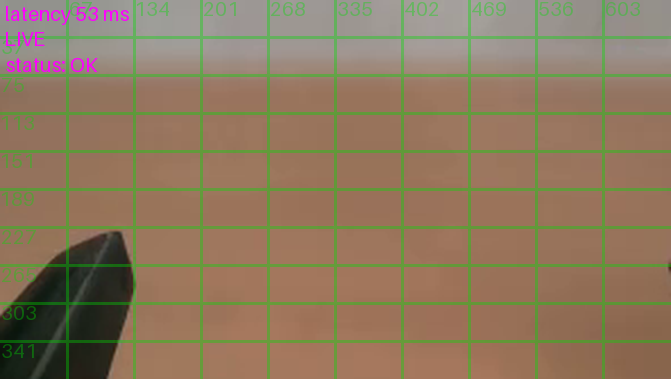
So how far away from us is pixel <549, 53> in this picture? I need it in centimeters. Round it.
90 cm.
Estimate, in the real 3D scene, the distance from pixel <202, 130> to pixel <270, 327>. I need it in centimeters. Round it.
33 cm.
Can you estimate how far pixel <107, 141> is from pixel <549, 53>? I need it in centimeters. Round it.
52 cm.
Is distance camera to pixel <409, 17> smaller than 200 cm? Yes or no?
Yes.
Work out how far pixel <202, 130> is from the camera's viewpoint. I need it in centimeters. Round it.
76 cm.
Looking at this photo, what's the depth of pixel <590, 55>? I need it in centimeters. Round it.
90 cm.
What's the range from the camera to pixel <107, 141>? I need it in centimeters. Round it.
74 cm.
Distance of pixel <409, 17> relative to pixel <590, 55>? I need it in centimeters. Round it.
22 cm.
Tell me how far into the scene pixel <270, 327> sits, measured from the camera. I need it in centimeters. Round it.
48 cm.
